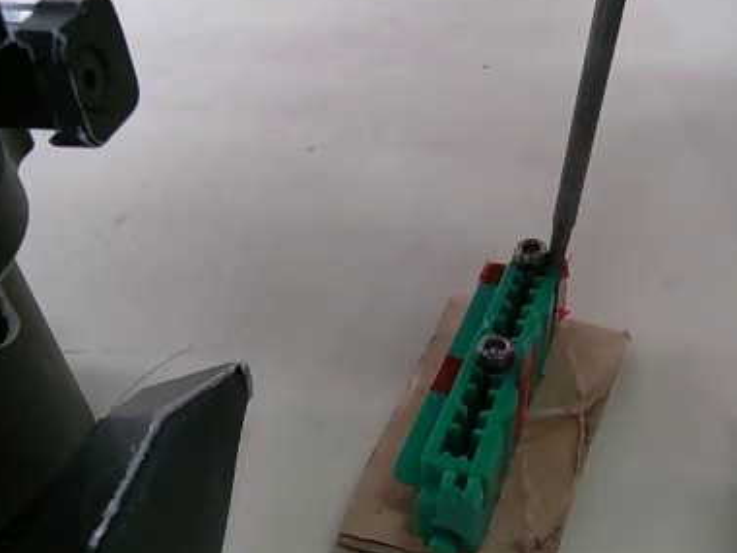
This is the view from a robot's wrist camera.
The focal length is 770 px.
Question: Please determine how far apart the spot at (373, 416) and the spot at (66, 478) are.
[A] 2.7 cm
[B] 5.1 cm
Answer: B

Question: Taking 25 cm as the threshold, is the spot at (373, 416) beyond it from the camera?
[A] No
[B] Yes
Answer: A

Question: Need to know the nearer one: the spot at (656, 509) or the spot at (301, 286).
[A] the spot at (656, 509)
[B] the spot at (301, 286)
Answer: A

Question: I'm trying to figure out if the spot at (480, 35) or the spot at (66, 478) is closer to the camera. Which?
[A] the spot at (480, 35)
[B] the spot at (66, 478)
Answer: B

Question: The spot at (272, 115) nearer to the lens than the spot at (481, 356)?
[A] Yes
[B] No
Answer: B

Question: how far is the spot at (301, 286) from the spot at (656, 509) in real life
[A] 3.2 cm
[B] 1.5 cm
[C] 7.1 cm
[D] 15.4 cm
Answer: C

